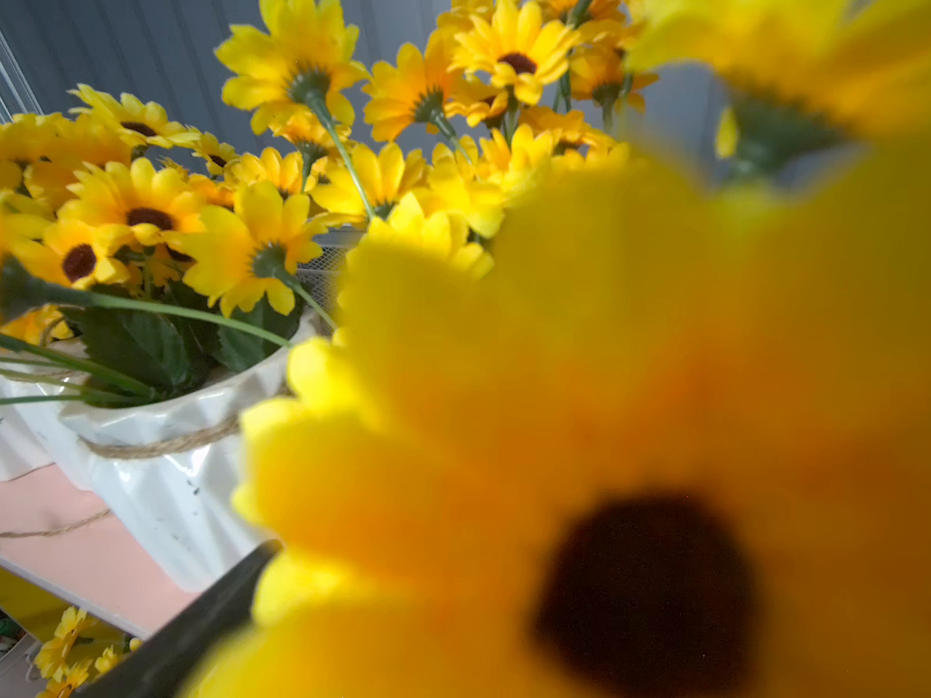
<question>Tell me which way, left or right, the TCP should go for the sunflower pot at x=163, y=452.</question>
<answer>Left.</answer>
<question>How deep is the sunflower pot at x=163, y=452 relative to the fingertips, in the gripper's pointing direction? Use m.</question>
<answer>Roughly 0.030m.</answer>
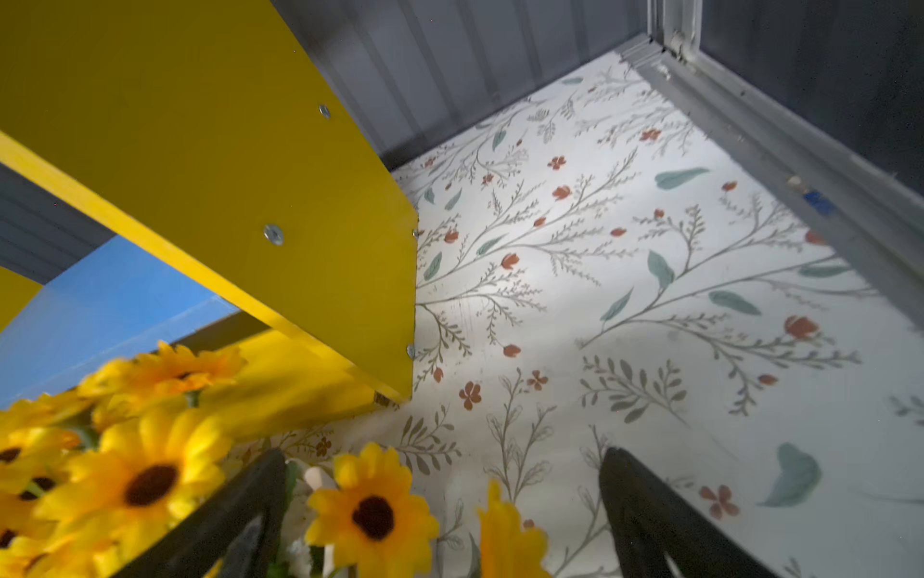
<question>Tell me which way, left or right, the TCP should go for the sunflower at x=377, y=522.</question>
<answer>Left.</answer>
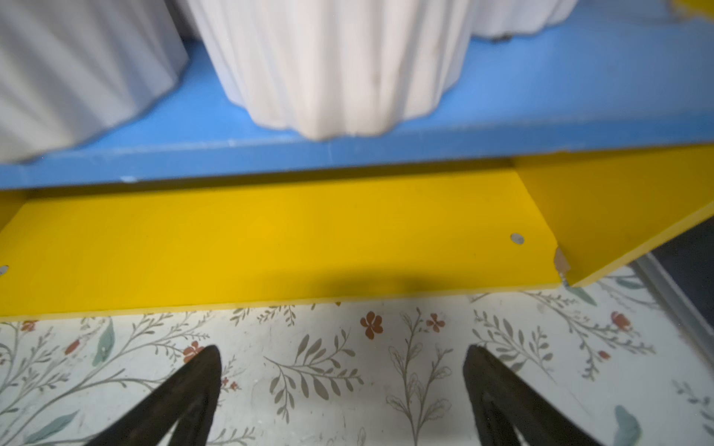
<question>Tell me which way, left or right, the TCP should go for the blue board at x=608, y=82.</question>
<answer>Right.</answer>
